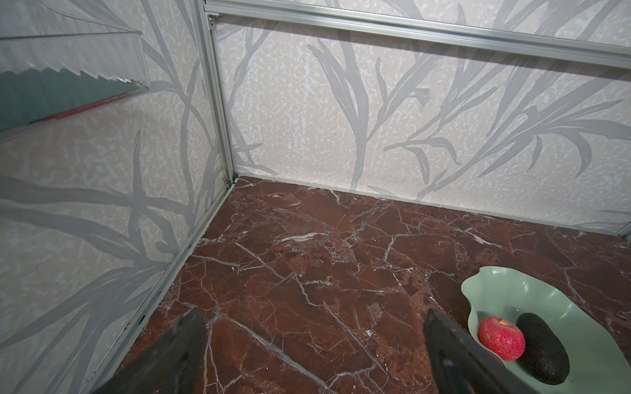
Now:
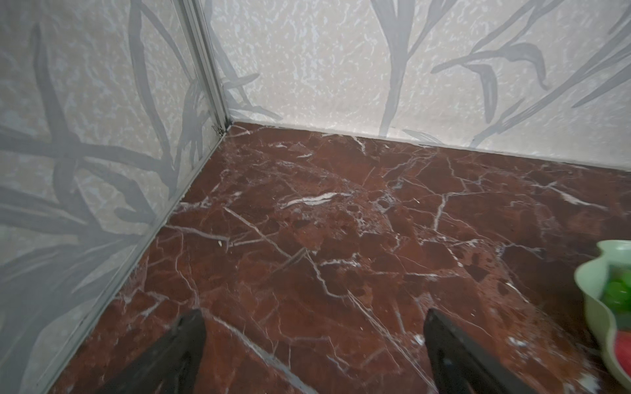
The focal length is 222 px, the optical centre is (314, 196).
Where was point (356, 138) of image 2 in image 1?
[333, 191]
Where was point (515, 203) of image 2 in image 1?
[441, 242]
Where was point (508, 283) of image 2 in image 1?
[430, 296]
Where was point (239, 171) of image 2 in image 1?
[245, 215]
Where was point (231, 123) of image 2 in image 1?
[237, 176]
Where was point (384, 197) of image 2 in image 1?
[351, 237]
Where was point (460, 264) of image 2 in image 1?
[400, 284]
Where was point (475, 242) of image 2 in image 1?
[411, 269]
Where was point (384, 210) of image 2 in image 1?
[350, 246]
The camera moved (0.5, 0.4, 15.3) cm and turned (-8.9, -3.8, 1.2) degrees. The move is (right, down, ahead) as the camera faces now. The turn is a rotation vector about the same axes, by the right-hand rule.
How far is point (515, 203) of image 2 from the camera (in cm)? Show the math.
Same point in image 1: (441, 242)
Lens distortion: small
Corrected for the turn = (441, 242) rotated by (8.9, 3.8, -1.2) degrees = (459, 205)
Shift in x = 459 - 515 = -56 px
Pixels from centre = 459 - 314 = 145 px
Depth = (focal length × move right - pixels from centre × move ahead) / shift = (222 × 0.5 - 145 × 15.3) / (-56) = (111 - 2218.5) / (-56) = -2107.5 / (-56) = 37.6 cm
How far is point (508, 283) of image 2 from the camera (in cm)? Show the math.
Same point in image 1: (430, 296)
Lens distortion: small
Corrected for the turn = (430, 296) rotated by (8.9, 3.8, -1.2) degrees = (444, 257)
Shift in x = 444 - 508 = -64 px
Pixels from centre = 444 - 314 = 130 px
Depth = (focal length × move right - pixels from centre × move ahead) / shift = (222 × 0.5 - 130 × 15.3) / (-64) = (111 - 1989) / (-64) = -1878 / (-64) = 29.3 cm
